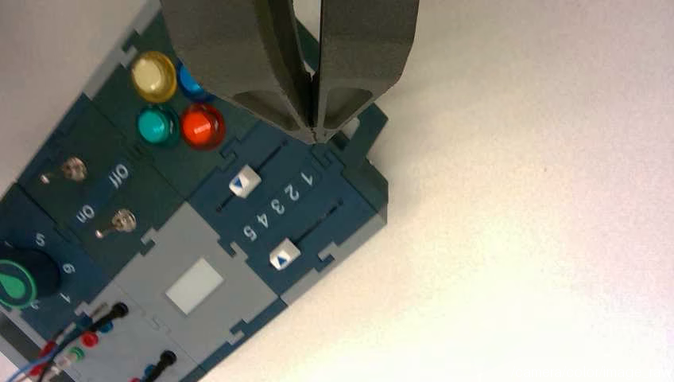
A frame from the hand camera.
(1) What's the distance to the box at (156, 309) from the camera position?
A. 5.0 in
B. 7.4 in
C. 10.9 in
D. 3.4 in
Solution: C
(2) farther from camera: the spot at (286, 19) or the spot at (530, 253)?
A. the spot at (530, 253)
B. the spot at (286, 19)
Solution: A
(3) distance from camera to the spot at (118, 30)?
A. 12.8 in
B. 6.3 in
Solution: A
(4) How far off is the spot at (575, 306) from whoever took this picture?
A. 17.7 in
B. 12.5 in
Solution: B
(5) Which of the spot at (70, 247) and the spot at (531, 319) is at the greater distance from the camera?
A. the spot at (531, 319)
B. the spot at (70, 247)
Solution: A
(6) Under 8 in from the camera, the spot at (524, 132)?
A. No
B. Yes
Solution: A
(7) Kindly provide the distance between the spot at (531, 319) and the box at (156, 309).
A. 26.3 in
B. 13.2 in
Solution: B
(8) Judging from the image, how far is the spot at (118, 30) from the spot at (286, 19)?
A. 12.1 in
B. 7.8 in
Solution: A
